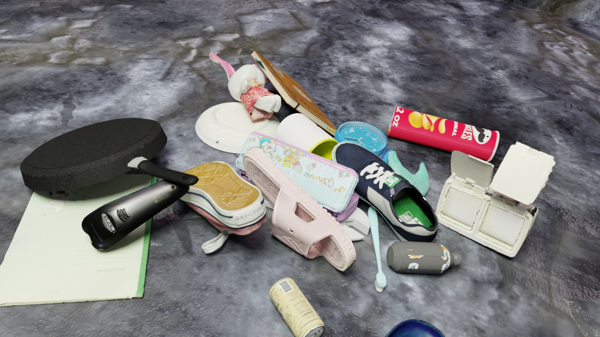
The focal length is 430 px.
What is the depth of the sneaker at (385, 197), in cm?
71.2
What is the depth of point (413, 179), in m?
0.779
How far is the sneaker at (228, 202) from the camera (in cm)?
65.4
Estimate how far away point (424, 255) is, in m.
0.624
